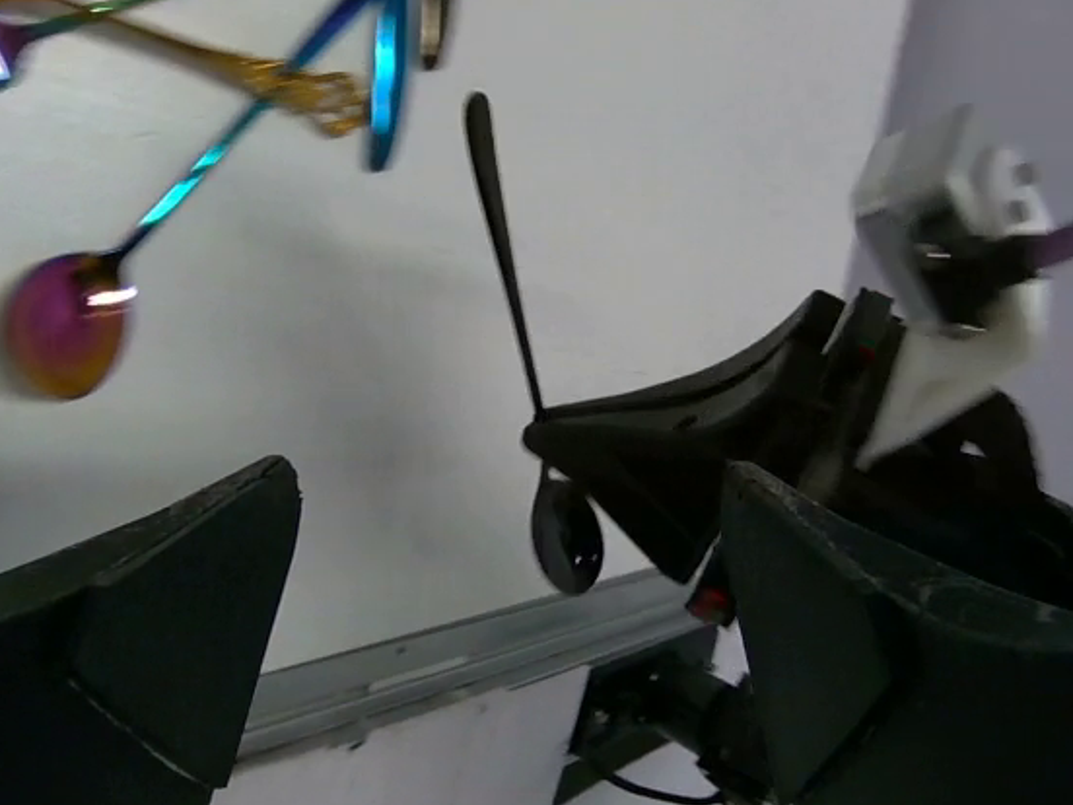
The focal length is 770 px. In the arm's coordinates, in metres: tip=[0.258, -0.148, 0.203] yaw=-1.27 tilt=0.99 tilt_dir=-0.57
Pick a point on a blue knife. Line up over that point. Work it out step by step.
Blue knife: pixel (383, 70)
Spot straight below the gripper: (125, 332)
Offset right in the picture ≈ 0.124 m
Offset up in the picture ≈ 0.091 m
Picture right, in the arm's axes = (cos(yaw), sin(yaw)) = (cos(-1.27), sin(-1.27)) = (0.296, -0.955)
Picture up, in the arm's axes = (-sin(yaw), cos(yaw)) = (0.955, 0.296)
Move = offset right · picture right + offset up · picture up = 0.124 · (0.296, -0.955) + 0.091 · (0.955, 0.296) = (0.124, -0.091) m
Target = tip + move = (0.258, -0.148) + (0.124, -0.091) = (0.382, -0.239) m
Distance to move = √(0.124² + (-0.091)²) = 0.154 m
Lined up to begin with (within 0.02 m)? 0.154 ≥ 0.02, so no
